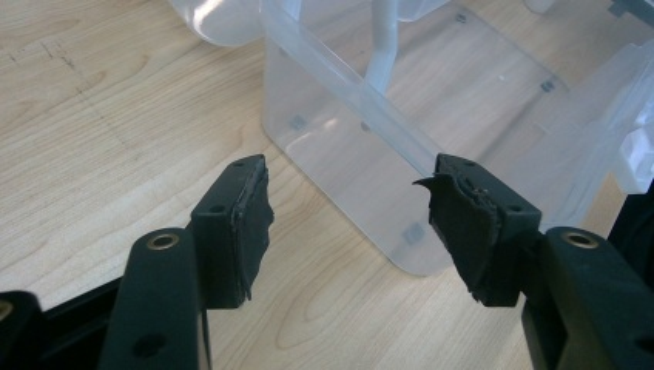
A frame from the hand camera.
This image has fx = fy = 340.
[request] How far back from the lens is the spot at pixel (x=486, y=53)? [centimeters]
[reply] around 35.8 centimeters
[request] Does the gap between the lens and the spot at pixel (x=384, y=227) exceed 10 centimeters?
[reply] yes
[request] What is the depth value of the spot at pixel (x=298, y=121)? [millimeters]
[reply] around 208 millimeters
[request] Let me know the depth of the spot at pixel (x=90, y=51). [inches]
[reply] around 9.8 inches
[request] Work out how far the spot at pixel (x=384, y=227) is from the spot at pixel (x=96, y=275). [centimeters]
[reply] around 16.7 centimeters
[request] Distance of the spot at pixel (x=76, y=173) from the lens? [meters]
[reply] around 0.206 meters
